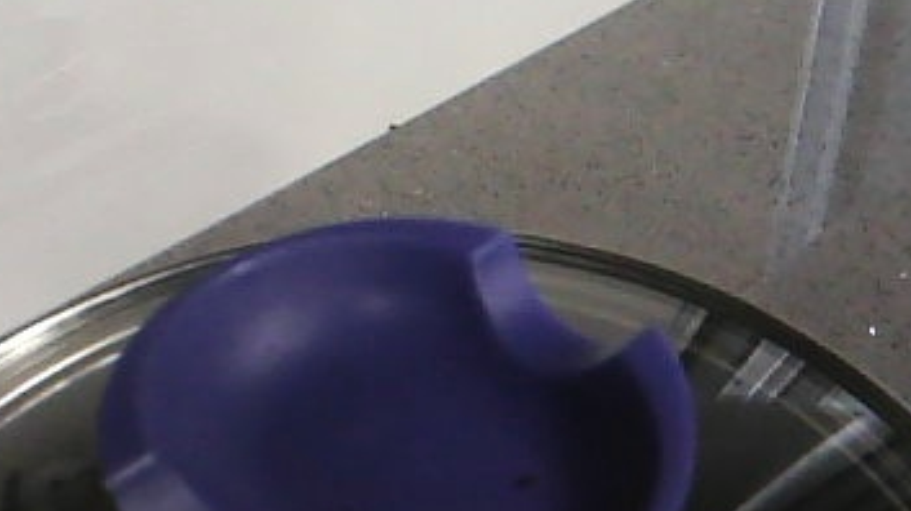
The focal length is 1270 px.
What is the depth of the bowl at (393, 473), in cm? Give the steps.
Actual size ≈ 5.9 cm
Edges: (99, 446), (692, 446)
Apparent size = 692 - 99 = 593 px
Distance from the camera = focal length · actual size / apparent size = 1270 · 5.9 / 593 = 12.6 cm
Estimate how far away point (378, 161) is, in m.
0.50
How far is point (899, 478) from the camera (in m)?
0.19
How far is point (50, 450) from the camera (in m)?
0.19
